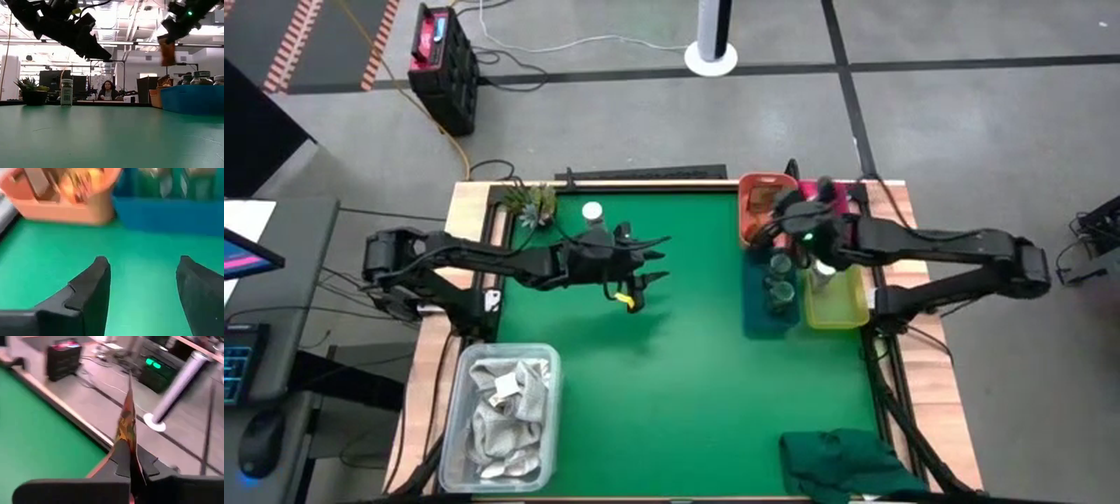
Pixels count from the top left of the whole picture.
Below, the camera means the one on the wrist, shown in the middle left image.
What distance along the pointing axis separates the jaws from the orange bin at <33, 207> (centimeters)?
approximately 27.4 cm
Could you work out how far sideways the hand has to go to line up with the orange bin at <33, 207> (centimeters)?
left by 16.8 cm
